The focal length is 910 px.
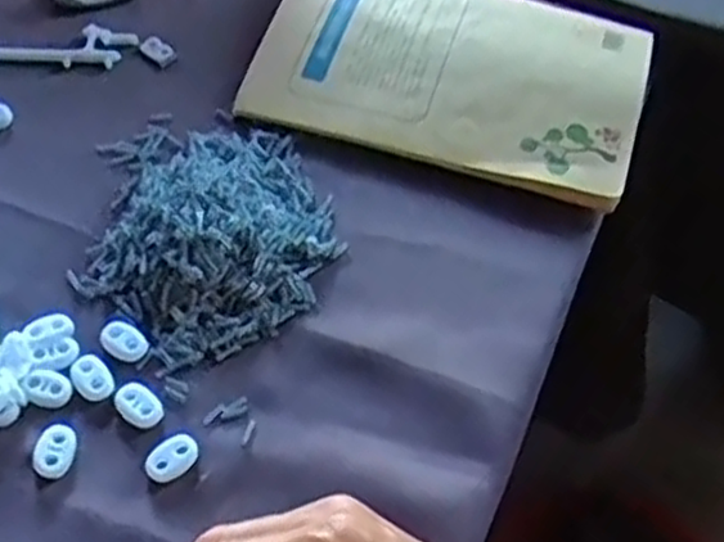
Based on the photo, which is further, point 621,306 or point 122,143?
point 621,306

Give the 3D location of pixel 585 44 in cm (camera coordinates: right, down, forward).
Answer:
(12.5, -12.7, 51.4)

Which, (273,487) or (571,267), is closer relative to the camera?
(273,487)

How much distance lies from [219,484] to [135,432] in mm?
45

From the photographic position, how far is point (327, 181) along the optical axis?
472 mm

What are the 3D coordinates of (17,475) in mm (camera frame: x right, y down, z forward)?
(-142, 85, 373)

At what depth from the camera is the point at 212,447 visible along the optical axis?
0.380 m

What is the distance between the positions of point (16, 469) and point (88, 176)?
162 millimetres

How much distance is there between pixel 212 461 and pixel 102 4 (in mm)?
302

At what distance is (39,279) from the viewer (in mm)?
431

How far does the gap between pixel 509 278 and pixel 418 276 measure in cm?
4.5

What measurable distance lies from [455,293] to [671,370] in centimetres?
47.7

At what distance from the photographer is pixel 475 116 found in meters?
0.487

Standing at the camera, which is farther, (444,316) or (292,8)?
(292,8)

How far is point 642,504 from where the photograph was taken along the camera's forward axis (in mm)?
900

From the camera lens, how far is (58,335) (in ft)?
1.340

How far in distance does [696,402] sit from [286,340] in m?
0.572

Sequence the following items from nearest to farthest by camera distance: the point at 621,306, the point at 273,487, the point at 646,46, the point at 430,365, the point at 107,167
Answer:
the point at 273,487, the point at 430,365, the point at 107,167, the point at 646,46, the point at 621,306

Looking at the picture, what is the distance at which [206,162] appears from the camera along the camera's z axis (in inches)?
17.93

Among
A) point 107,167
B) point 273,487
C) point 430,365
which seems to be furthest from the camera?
point 107,167

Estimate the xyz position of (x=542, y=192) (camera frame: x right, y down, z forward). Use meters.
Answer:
(0.093, -0.040, 0.469)

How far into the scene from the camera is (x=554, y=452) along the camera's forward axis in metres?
0.897

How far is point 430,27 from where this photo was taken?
20.56 inches
